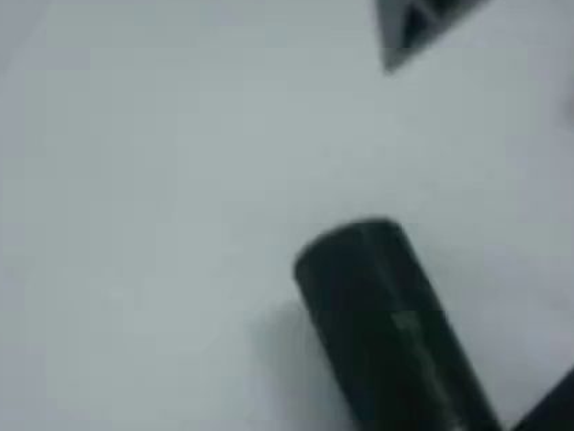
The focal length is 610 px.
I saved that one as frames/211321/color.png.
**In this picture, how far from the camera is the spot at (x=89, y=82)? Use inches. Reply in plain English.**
The camera is 7 in from the spot at (x=89, y=82).

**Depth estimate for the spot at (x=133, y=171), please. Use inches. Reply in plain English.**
About 8 in from the camera.

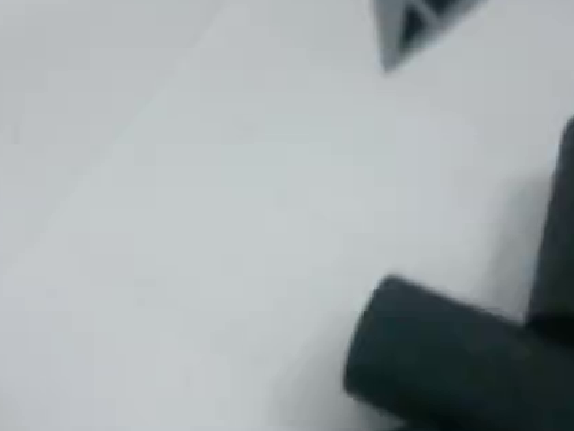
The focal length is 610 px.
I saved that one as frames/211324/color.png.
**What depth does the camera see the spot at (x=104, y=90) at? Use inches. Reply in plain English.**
The spot at (x=104, y=90) sits about 7 in away.

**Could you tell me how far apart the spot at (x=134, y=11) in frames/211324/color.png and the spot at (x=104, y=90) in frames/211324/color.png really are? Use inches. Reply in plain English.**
Approximately 1 in.

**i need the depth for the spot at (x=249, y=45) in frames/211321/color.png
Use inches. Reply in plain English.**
7 in or so.

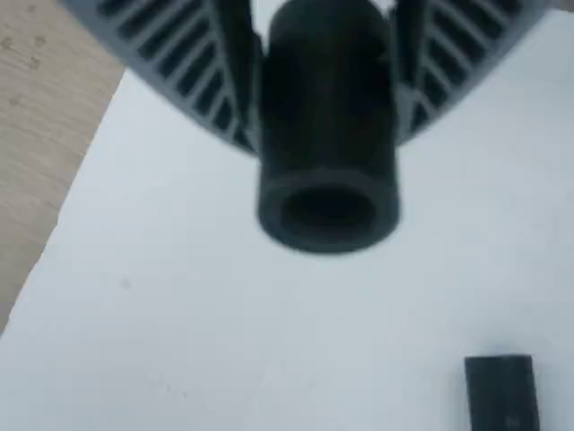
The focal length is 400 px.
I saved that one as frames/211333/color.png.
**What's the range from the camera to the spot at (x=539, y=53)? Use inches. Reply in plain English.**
I'd estimate 11 in.

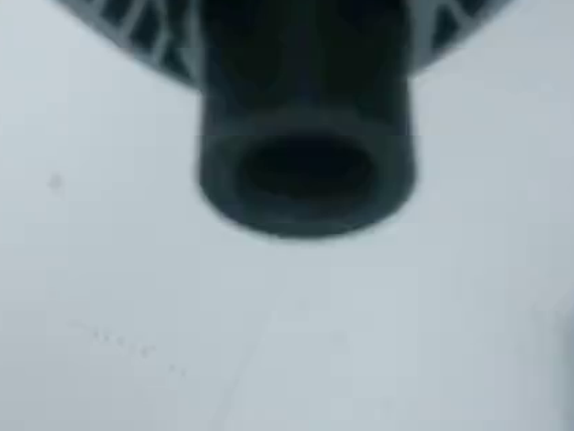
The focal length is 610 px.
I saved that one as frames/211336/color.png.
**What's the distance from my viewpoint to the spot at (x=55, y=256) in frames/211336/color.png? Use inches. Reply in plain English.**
Maybe 9 in.

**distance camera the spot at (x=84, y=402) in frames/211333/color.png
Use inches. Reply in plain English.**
I'd estimate 10 in.

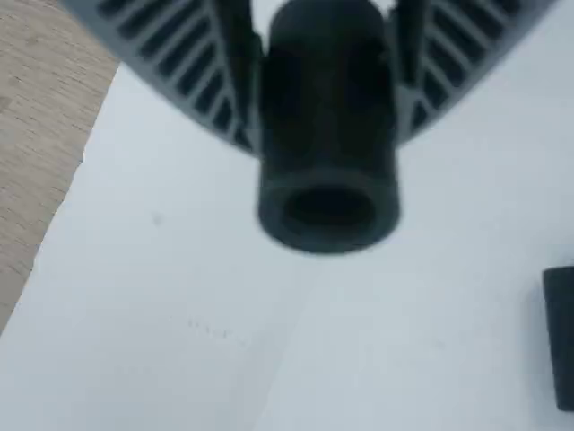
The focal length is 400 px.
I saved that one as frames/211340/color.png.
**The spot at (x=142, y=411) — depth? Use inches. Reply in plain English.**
The depth is 9 in.

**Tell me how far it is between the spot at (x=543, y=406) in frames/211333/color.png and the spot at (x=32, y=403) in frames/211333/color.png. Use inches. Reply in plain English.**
About 13 in, straight-line.

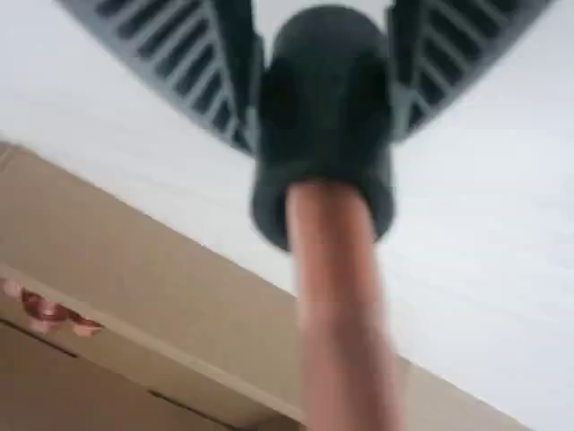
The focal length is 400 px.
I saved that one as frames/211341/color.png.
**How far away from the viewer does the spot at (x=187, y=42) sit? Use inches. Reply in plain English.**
Close to 4 in.

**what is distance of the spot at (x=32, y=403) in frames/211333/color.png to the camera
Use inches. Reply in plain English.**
That's 9 in.

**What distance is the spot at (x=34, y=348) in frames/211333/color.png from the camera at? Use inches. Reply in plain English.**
The depth is 9 in.

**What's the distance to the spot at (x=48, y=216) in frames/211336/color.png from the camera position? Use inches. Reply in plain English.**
That's 9 in.

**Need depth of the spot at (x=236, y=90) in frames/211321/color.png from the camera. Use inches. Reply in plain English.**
About 7 in.

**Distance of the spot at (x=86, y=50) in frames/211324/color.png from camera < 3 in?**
no

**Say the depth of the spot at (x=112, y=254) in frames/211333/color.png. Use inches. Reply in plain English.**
The depth is 10 in.

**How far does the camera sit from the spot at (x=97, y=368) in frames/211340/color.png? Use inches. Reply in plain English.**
9 in or so.

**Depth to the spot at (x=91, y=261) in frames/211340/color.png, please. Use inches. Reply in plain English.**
About 9 in from the camera.

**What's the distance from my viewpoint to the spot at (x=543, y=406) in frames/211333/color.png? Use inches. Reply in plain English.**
Roughly 11 in from the viewpoint.

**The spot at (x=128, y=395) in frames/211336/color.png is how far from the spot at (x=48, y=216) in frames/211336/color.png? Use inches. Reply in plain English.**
It comes to 3 in.

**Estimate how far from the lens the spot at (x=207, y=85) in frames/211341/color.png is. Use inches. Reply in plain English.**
4 in.

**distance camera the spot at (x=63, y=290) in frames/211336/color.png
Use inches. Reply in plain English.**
It's 9 in away.

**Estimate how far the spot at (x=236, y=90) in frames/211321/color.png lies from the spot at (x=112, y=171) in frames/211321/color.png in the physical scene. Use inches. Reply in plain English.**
They're about 2 in apart.

